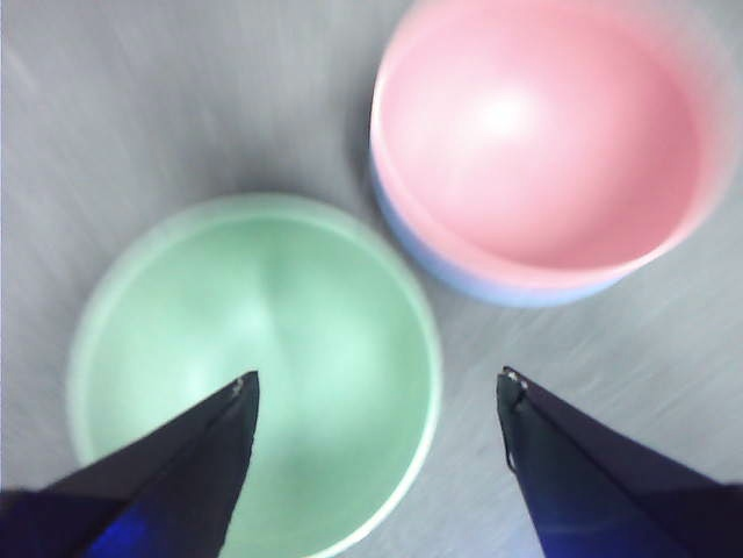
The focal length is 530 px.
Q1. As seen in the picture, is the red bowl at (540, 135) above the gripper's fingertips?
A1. Yes.

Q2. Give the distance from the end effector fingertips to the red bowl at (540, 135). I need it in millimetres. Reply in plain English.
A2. The Euclidean distance from the gripper fingertips to the red bowl at (540, 135) is 225 mm.

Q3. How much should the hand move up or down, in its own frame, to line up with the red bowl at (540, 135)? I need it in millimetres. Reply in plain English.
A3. For the arm to point straight at the red bowl at (540, 135), its up/down shift in the gripper's frame is 43 mm up.

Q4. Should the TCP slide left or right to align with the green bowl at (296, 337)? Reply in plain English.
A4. To grasp the green bowl at (296, 337), the jaws have to slide left.

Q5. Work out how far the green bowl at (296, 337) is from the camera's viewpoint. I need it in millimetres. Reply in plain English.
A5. The estimated depth of the green bowl at (296, 337) from the camera is 287 mm.

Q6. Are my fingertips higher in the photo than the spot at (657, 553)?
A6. Yes.

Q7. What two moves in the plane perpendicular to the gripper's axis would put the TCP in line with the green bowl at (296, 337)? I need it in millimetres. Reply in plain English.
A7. To center the green bowl at (296, 337) on the tool axis, the gripper moves 46 mm left and 58 mm down.

